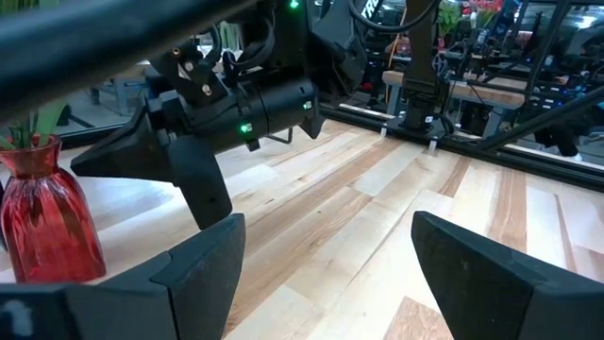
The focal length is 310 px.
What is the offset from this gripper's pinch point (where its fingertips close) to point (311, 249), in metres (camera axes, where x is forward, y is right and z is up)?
(0.193, -0.002, -0.057)

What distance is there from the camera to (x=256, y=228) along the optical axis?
325 millimetres

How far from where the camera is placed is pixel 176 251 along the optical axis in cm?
7.5

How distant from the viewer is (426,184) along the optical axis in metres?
0.47

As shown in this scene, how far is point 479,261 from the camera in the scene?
72 millimetres

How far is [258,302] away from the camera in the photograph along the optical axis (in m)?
0.24

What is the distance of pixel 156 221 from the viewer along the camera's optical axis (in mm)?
316

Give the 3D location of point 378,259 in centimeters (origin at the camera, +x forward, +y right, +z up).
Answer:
(30.1, 7.4, -8.5)

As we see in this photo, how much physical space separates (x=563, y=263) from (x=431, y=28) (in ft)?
1.26

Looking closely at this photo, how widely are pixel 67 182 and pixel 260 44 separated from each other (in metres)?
0.18

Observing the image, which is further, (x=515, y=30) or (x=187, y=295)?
(x=515, y=30)

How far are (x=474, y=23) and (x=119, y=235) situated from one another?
8.065 feet

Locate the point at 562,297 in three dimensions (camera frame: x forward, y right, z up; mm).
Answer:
(52, 45, -21)

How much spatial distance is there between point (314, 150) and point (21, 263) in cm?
41.5

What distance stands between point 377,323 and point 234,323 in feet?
0.35

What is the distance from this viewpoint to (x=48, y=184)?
22.0 centimetres

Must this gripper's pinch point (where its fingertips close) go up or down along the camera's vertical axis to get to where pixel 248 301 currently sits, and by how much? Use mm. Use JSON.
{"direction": "down", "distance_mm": 82}

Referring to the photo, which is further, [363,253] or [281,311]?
[363,253]

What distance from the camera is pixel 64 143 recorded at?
0.44 m

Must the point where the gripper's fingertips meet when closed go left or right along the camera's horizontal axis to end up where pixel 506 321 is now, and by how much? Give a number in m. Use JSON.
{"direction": "right", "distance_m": 0.033}

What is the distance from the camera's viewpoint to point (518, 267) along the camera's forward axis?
2.56 inches

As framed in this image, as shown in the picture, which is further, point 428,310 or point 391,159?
point 391,159

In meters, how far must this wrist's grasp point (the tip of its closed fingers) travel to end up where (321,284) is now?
0.17

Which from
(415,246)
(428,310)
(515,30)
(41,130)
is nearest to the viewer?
(415,246)

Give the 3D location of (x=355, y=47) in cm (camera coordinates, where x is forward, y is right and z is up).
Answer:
(29.8, 5.0, 12.2)

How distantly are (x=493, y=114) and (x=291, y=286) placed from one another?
183.6cm

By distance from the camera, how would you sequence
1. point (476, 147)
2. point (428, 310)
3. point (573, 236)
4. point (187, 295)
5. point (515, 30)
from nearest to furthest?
point (187, 295) < point (428, 310) < point (573, 236) < point (476, 147) < point (515, 30)
